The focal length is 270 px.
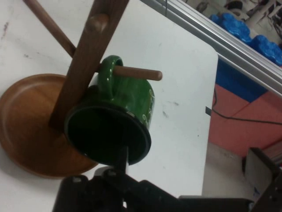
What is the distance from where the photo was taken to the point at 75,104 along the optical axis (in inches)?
11.84

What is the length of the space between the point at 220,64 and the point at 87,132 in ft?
2.48

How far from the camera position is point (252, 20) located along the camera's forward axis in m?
1.79

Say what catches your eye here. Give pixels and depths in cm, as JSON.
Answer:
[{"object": "peg", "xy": [136, 72], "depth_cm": 25.2}, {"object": "green mug", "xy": [132, 99], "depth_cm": 27.3}]

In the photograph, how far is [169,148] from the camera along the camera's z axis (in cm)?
44.0

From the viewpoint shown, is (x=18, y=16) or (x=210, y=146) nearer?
(x=18, y=16)

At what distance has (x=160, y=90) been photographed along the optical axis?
0.50 metres

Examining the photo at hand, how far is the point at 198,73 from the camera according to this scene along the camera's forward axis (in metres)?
0.59

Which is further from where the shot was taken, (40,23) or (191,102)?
(191,102)

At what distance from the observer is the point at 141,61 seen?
20.61 inches

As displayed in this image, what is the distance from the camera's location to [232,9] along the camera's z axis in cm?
205.1

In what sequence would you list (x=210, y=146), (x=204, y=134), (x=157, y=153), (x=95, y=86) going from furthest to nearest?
(x=210, y=146) → (x=204, y=134) → (x=157, y=153) → (x=95, y=86)

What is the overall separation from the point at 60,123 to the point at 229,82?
2.692 feet

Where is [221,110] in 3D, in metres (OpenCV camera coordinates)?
(0.348, 0.019, 1.154)

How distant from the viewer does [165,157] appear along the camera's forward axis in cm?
42.6

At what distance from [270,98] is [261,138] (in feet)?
0.86

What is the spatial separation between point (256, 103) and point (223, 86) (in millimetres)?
158

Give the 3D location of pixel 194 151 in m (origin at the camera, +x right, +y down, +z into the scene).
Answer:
(0.092, 0.079, 0.463)
